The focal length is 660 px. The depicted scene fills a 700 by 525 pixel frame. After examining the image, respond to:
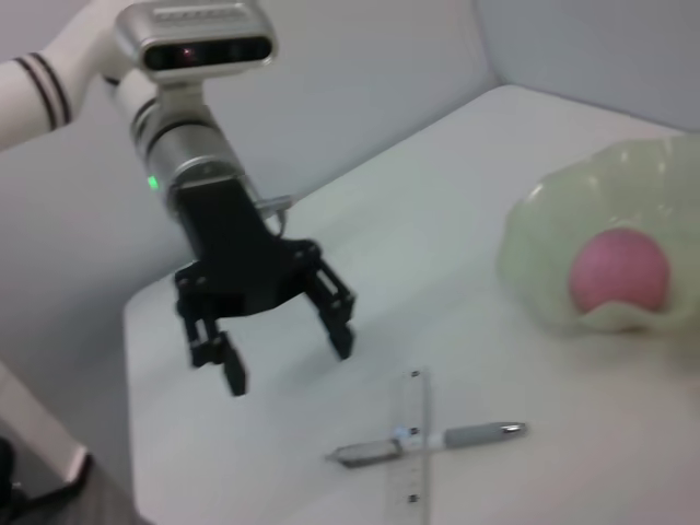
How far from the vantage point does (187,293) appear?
412mm

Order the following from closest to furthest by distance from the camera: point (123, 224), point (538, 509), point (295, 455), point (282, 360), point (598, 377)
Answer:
point (538, 509) → point (598, 377) → point (295, 455) → point (282, 360) → point (123, 224)

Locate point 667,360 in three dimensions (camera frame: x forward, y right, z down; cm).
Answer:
(43.5, 20.1, 6.3)

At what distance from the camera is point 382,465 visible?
460 mm

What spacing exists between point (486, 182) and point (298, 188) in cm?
28.8

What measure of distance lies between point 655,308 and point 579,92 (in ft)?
1.288

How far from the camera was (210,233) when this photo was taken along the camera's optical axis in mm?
435

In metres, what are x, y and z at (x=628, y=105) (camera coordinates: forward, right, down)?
(0.699, 0.282, -0.166)

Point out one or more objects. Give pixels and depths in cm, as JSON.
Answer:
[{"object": "pink peach", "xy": [618, 272], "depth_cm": 44.4}]

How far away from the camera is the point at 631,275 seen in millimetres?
441

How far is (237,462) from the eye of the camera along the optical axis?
1.715 feet

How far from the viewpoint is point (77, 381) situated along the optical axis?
90.6 centimetres

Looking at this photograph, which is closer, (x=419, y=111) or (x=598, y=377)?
(x=598, y=377)

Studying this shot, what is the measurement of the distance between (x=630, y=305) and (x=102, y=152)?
638mm

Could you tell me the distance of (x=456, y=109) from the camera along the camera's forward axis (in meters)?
0.938

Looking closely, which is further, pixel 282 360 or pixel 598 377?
pixel 282 360

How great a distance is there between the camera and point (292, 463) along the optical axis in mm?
497
